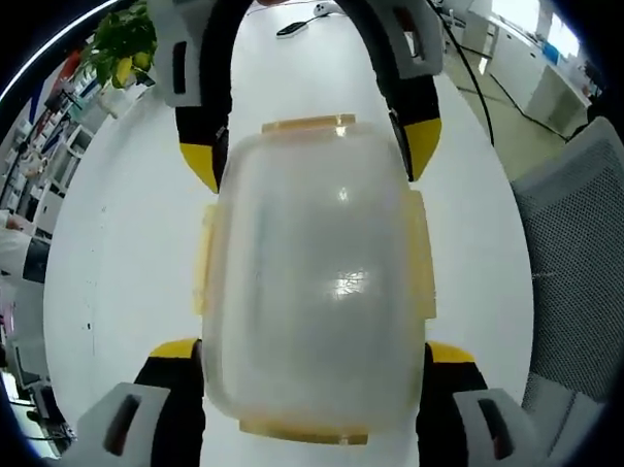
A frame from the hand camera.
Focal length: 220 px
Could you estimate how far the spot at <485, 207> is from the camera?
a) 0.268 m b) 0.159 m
b)
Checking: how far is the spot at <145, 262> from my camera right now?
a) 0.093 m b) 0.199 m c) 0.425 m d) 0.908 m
b)
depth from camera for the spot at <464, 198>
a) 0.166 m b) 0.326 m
a)
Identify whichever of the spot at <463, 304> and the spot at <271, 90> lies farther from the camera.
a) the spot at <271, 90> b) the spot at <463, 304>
a)
